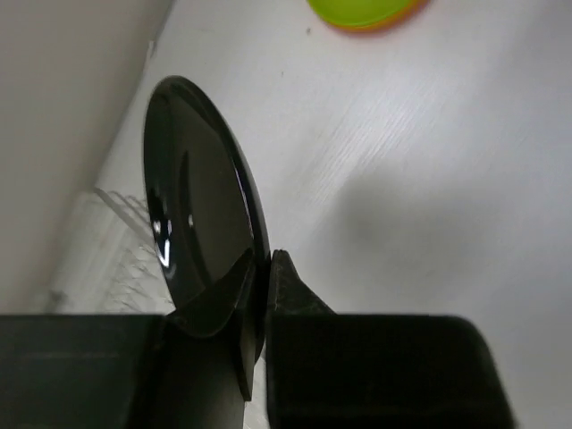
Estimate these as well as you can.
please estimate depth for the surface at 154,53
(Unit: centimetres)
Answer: 53.6 centimetres.
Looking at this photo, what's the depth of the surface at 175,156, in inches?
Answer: 7.4 inches.
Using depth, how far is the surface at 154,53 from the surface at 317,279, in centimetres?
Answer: 42.1 centimetres.
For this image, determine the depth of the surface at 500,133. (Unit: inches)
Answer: 12.6 inches.
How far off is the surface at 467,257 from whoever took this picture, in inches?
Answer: 13.4 inches.
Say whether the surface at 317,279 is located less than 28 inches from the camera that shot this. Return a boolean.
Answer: True
